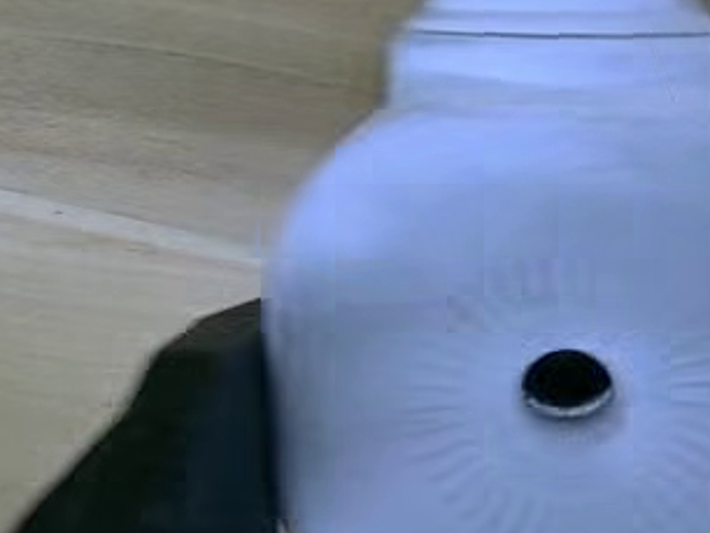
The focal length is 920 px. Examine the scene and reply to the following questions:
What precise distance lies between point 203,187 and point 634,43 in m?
0.07

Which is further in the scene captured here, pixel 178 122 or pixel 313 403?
pixel 178 122

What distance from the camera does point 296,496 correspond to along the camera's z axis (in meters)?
0.09

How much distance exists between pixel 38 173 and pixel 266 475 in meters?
0.06

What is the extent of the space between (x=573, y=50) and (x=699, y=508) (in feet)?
0.15

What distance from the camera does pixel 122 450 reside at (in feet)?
0.25

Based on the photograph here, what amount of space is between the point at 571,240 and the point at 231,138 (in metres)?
0.06

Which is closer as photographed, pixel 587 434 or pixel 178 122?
pixel 587 434

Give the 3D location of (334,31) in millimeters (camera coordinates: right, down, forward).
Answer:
(-3, -30, 116)

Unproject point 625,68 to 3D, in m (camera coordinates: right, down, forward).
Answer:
(0.024, -0.018, 0.078)

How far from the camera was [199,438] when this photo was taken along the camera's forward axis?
0.08 meters

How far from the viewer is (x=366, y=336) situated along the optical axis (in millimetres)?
85

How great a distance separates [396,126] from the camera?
84 millimetres

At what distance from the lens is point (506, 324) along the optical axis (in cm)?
8.2

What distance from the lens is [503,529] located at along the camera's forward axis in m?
0.09

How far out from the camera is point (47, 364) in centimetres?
14.8

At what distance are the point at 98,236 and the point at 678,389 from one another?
0.09 meters

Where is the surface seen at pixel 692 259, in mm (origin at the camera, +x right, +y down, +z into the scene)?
(29, -1, 76)

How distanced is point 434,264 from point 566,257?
0.01 metres

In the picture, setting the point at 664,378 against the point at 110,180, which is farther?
the point at 110,180

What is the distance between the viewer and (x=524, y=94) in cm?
8.0
